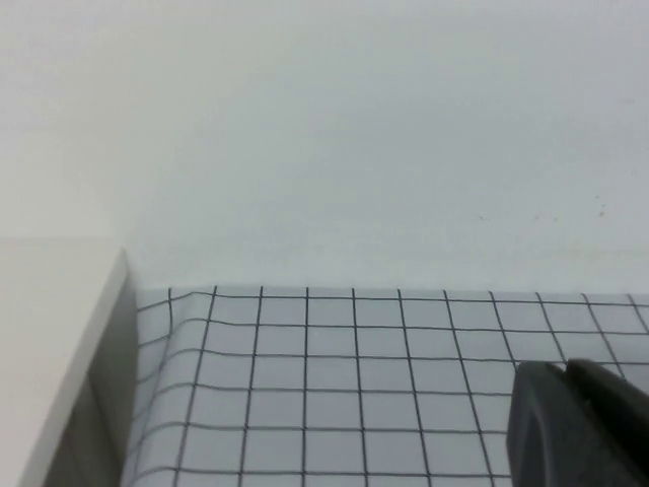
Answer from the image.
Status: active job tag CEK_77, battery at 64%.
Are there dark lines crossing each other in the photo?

Yes, they form a grid.

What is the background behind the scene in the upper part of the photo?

A plain, pale wall or panel

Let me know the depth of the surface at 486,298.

69.1 centimetres

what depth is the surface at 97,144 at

57.4 centimetres

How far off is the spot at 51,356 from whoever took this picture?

51.1 centimetres

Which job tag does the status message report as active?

The active job tag is CEK_77.

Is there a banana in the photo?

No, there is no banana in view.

